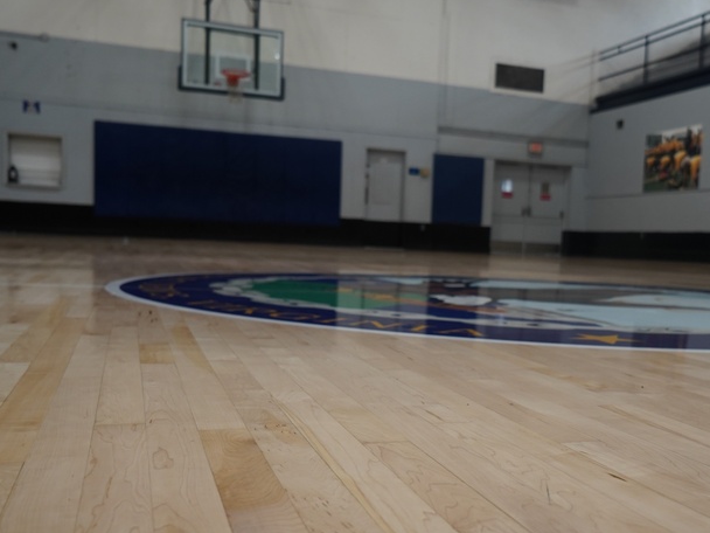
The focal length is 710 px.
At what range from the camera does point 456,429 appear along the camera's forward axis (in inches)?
53.9

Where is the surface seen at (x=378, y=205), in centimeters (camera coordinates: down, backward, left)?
(-112, -1312, -46)

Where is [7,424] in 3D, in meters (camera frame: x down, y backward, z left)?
(0.29, -1.36, 0.62)

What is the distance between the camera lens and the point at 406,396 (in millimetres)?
1633

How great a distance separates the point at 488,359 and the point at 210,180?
10.8m

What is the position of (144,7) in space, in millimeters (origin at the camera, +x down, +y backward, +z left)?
(-4078, -11924, 3280)

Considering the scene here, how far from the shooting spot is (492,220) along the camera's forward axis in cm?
1361

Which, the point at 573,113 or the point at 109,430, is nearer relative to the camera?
the point at 109,430

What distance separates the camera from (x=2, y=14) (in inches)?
459

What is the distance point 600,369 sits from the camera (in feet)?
6.58

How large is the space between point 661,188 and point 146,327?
10976 mm

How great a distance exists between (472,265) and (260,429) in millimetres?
7038

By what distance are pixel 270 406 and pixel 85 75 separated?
1160cm

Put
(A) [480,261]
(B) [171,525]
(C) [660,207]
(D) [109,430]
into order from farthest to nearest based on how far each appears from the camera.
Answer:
(C) [660,207] > (A) [480,261] > (D) [109,430] > (B) [171,525]

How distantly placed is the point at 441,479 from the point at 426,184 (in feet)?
40.5

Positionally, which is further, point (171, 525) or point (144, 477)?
point (144, 477)

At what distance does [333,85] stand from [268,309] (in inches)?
393

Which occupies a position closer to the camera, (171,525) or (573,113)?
(171,525)

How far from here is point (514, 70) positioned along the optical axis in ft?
43.6

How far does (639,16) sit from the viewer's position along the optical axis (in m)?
13.5

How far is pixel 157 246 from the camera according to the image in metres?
9.90

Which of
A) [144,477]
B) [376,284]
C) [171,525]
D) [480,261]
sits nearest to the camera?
[171,525]

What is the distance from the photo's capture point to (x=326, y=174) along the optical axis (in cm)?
1280
